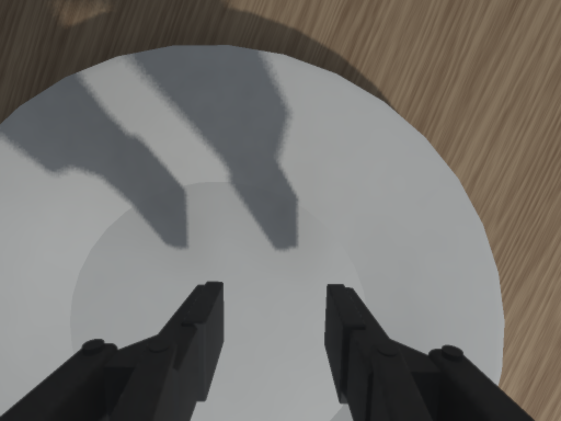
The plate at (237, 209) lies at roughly 14.8 cm from the camera.
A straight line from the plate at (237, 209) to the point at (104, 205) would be 5.9 cm long.
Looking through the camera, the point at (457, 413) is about 6.6 cm away.
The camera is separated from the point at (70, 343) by 15.4 cm.
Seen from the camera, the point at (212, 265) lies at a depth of 15.1 cm.
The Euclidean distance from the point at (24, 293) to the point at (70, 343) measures 3.1 cm.
